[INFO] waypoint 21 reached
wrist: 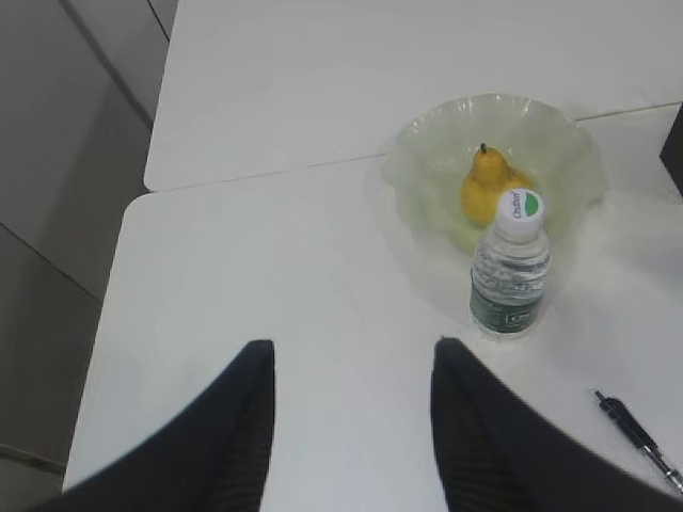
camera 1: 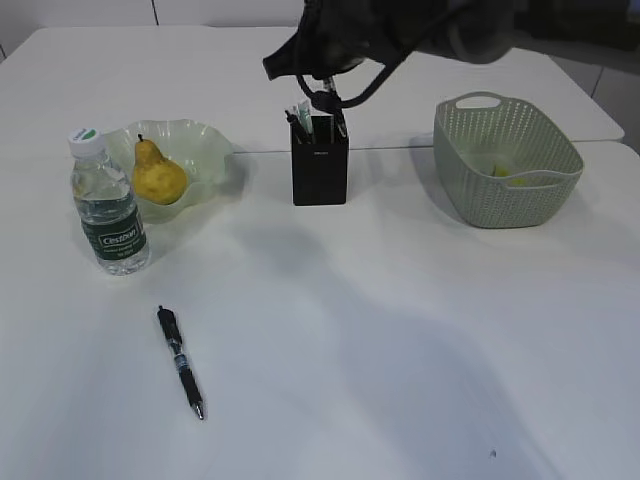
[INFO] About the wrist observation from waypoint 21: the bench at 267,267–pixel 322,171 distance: 148mm.
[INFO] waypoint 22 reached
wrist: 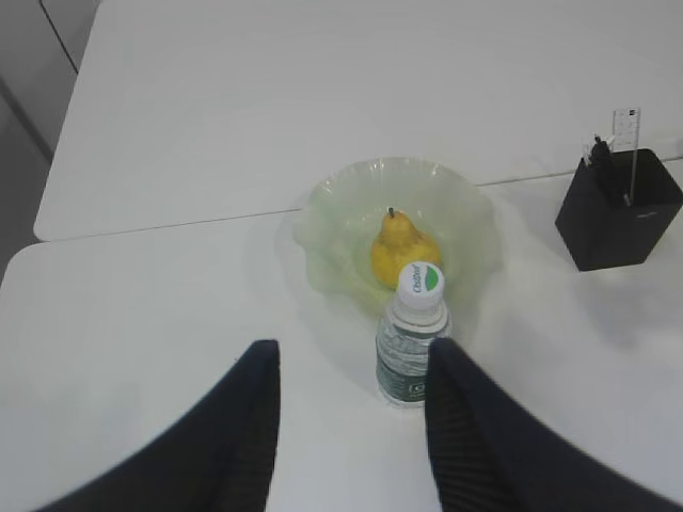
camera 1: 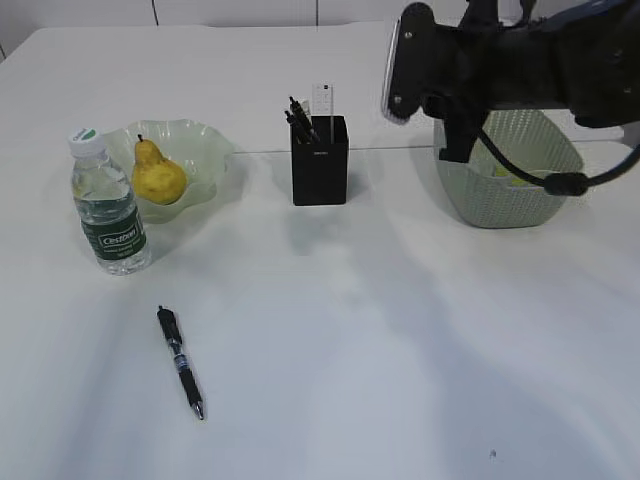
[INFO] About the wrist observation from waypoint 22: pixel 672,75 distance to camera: 775mm.
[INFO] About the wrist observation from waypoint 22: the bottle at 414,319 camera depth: 377mm.
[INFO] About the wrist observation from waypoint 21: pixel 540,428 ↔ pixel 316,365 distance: 443mm.
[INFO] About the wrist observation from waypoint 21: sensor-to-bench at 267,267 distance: 589mm.
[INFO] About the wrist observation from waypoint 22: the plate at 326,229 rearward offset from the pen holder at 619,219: 87mm.
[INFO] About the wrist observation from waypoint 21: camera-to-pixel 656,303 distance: 487mm.
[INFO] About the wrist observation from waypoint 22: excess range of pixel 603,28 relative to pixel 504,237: 256mm.
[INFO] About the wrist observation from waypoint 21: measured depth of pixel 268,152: 697mm.
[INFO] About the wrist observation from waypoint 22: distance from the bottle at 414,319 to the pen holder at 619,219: 259mm.
